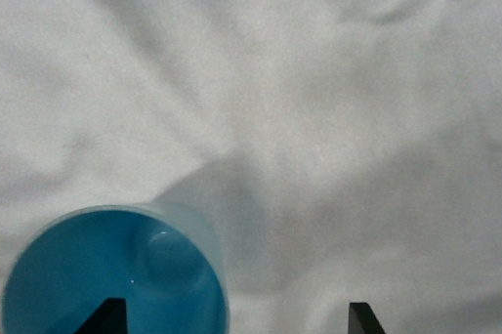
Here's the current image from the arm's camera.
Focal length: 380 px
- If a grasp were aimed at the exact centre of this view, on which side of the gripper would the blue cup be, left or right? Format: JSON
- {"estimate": "left"}
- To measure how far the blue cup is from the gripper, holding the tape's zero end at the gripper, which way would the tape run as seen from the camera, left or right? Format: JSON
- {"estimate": "left"}
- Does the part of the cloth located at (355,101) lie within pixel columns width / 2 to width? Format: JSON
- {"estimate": "yes"}
